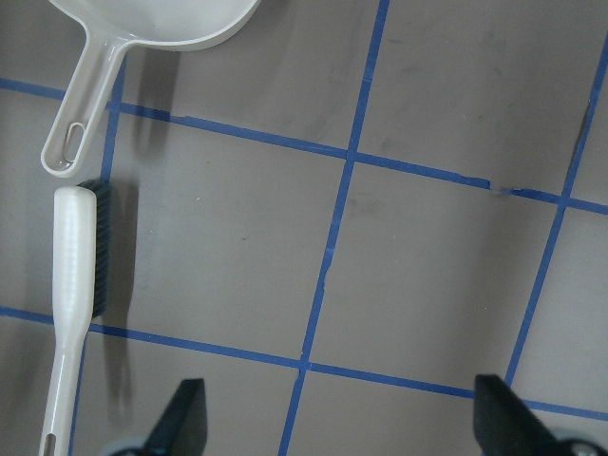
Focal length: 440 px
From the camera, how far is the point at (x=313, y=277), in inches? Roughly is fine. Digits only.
19
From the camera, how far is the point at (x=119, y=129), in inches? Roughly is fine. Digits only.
18
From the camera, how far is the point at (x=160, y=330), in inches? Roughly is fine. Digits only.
19
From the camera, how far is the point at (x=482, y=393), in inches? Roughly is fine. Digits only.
5
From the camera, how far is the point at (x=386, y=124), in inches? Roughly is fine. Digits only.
18
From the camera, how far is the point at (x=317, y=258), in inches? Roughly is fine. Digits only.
19
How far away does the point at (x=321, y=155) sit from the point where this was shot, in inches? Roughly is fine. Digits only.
18
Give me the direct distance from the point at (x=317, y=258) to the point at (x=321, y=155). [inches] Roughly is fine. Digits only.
4
